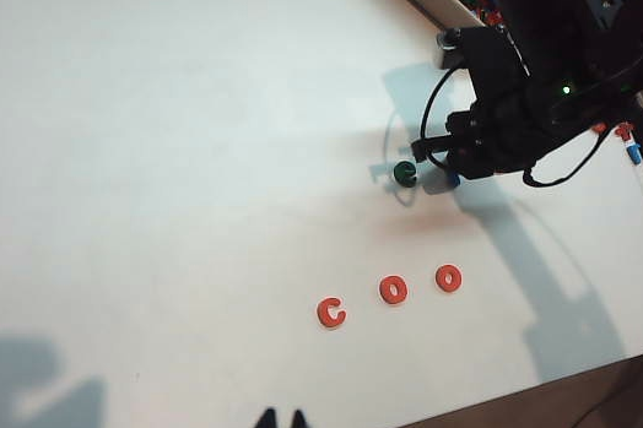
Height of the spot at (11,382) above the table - 0.0 centimetres
